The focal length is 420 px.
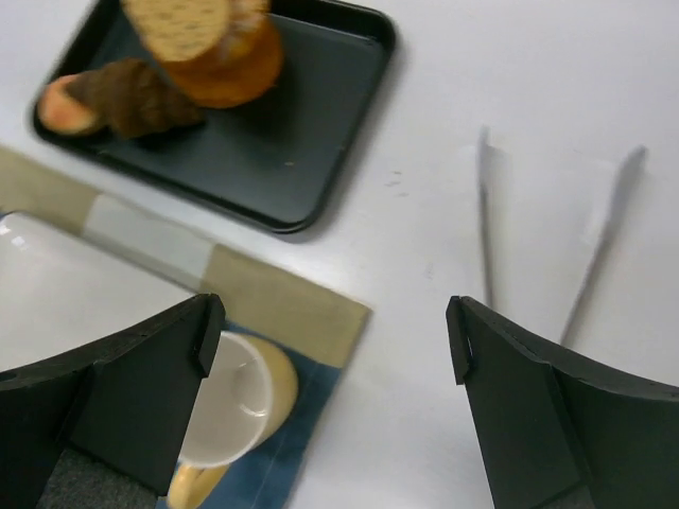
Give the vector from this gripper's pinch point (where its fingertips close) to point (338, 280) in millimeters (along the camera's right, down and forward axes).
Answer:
(-3, 6, 214)

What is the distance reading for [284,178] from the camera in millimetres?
394

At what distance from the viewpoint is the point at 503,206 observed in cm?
35.8

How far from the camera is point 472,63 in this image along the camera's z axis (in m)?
0.40

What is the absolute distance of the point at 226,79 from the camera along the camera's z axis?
0.39 meters

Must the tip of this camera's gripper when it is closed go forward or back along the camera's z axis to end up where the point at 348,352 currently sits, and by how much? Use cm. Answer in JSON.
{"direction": "forward", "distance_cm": 18.8}

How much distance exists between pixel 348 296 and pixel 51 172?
33.7 cm

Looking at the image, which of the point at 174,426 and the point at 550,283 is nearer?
the point at 174,426

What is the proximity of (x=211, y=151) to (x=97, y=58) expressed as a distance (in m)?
0.20

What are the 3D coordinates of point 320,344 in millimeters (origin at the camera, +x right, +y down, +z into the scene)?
(-23, 76, 343)

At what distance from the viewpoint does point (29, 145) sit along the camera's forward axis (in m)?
0.45

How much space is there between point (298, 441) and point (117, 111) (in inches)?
13.18

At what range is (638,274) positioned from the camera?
1.081ft

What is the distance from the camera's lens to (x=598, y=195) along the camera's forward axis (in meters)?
0.35

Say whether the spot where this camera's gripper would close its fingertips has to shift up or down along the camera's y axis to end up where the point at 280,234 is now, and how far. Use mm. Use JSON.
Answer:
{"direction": "up", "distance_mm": 34}

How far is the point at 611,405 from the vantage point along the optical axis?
6.0 cm

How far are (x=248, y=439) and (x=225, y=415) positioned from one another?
0.04 metres

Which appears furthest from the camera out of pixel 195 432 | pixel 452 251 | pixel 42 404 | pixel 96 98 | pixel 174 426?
pixel 96 98

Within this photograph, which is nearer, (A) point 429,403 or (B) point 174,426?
(B) point 174,426

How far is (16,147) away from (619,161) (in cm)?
60.3

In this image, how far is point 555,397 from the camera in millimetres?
76

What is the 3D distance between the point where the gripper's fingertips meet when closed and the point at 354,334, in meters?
0.20

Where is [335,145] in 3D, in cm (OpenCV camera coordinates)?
(-1.2, -10.0, 39.5)

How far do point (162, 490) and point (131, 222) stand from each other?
0.34 m

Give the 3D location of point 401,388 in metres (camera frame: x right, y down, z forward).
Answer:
(0.042, 0.110, 0.334)

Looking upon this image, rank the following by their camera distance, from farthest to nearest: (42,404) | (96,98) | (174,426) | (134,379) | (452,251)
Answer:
(96,98) > (452,251) > (174,426) > (134,379) > (42,404)

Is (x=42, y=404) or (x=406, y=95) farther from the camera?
(x=406, y=95)
